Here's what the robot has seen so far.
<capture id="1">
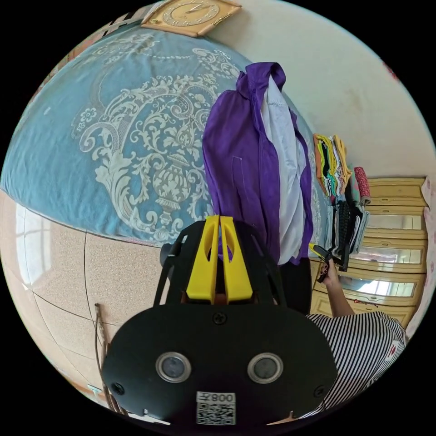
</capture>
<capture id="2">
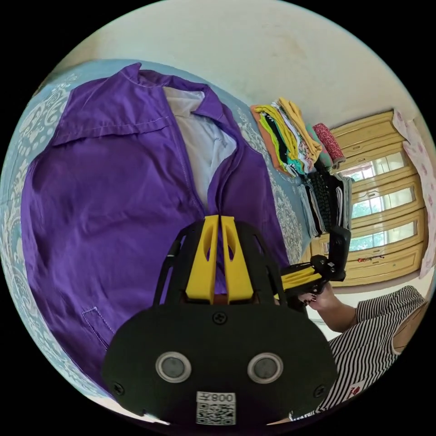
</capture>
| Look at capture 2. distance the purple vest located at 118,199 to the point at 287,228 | 0.682 metres |
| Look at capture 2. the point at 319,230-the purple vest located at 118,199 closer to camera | the purple vest located at 118,199 |
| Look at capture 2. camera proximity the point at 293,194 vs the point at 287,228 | the point at 287,228 |
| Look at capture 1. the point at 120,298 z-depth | 0.662 metres |
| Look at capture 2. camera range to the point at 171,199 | 0.219 metres |
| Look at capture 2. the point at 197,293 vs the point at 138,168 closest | the point at 197,293 |
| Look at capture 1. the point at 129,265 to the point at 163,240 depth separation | 0.468 metres |
